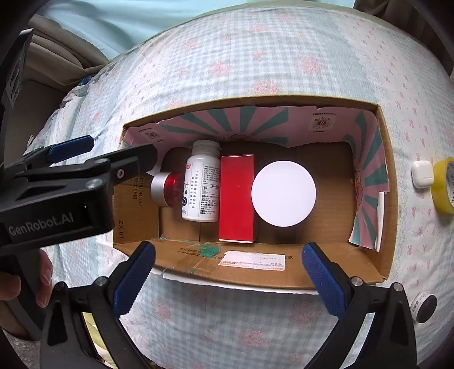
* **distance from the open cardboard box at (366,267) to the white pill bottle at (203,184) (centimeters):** 20.6
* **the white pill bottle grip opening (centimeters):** 4.6
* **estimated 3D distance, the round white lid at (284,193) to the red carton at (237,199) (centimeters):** 5.6
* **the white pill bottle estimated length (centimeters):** 10.6
